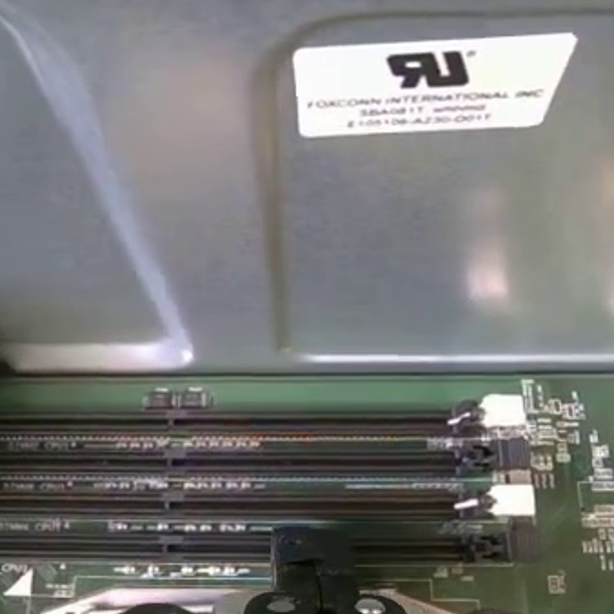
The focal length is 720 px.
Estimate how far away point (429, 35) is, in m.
0.074
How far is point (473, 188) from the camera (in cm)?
10.3
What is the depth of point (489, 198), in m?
0.106
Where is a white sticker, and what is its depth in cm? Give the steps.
Position in the image: (480, 82)
Endpoints: (296, 94), (559, 79)
Apparent size = sqrt((559 - 296)^2 + (94 - 79)^2) = 263 px
Actual size ≈ 3.0 cm
Distance = focal length * actual size / apparent size = 720 * 3.0 / 263 = 8.2 cm
